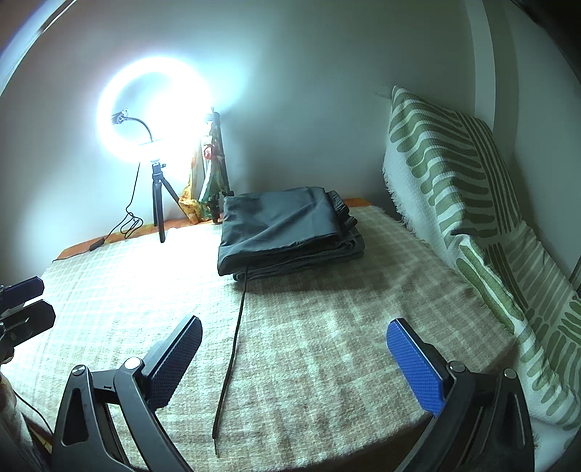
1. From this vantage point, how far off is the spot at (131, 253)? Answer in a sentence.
The spot at (131, 253) sits about 45.6 centimeters away.
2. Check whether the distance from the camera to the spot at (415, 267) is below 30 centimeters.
No
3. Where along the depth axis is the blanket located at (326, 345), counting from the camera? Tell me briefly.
28.4 centimeters from the camera.
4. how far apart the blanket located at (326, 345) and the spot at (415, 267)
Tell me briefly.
Looks like 25.9 centimeters.
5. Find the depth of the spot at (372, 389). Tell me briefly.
Roughly 22.3 centimeters.
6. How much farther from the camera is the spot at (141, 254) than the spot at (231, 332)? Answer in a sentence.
The spot at (141, 254) is farther by 15.0 centimeters.
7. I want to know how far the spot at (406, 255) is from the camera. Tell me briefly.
Approximately 44.6 centimeters.
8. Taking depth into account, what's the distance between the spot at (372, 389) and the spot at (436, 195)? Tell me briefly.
Close to 47.9 centimeters.
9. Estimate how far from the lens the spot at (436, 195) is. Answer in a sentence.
It's 47.5 centimeters away.
